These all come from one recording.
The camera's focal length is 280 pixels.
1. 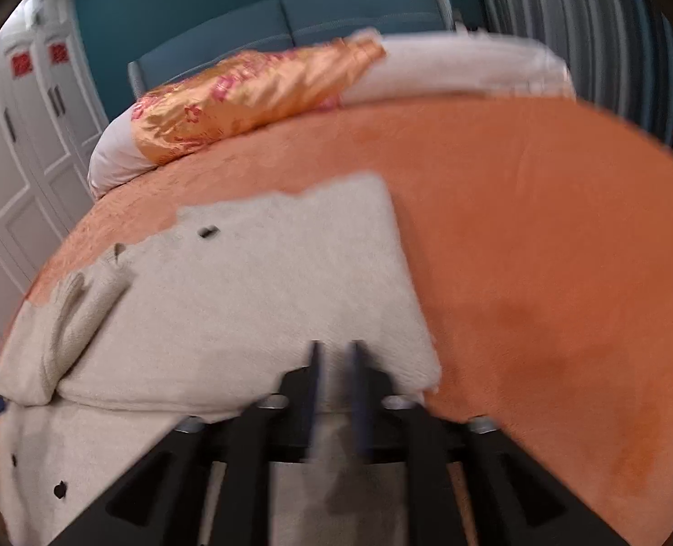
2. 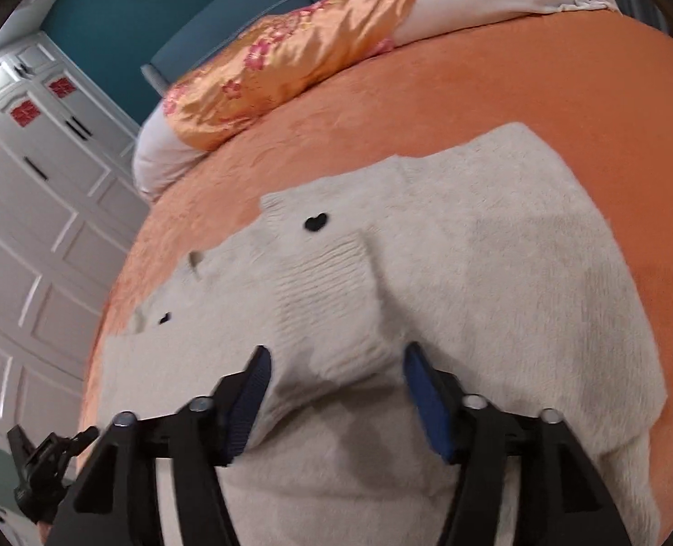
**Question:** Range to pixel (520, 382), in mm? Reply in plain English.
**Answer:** From the viewpoint of this photo, pixel (520, 382) is 87 mm away.

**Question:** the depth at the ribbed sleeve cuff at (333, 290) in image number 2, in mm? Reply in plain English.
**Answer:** The distance between the camera and the ribbed sleeve cuff at (333, 290) in image number 2 comes out to 148 mm.

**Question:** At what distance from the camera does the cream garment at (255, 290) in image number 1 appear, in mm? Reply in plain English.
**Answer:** The range from the camera to the cream garment at (255, 290) in image number 1 is 171 mm.

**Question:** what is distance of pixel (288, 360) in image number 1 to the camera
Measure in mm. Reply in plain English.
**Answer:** Pixel (288, 360) in image number 1 appears at a camera distance of 133 mm.

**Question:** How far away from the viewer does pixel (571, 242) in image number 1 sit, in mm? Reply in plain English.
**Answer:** The camera sees pixel (571, 242) in image number 1 at a depth of 156 mm.

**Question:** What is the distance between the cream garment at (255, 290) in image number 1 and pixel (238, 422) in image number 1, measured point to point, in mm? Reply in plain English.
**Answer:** The actual distance between the cream garment at (255, 290) in image number 1 and pixel (238, 422) in image number 1 is close to 110 mm.

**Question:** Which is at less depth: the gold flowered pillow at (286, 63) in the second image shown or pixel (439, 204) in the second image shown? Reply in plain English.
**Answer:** Looking at the gold flowered pillow at (286, 63) in the second image shown and pixel (439, 204) in the second image shown, what sits nearer the lens is pixel (439, 204) in the second image shown.

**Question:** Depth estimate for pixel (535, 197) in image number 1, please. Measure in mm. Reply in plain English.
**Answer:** The camera is separated from pixel (535, 197) in image number 1 by 201 mm.

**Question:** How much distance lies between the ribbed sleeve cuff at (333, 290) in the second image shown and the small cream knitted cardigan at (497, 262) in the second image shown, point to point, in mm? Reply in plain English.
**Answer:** Between the ribbed sleeve cuff at (333, 290) in the second image shown and the small cream knitted cardigan at (497, 262) in the second image shown, the distance is 85 mm.

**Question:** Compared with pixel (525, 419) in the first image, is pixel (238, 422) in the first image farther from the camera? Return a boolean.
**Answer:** false

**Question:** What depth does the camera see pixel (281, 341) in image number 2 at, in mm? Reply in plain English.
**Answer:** In camera coordinates, pixel (281, 341) in image number 2 has a depth of 146 mm.

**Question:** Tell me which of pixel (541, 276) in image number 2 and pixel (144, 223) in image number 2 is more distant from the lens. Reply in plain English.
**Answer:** Of the pair pixel (541, 276) in image number 2 and pixel (144, 223) in image number 2, the one farther out is pixel (144, 223) in image number 2.

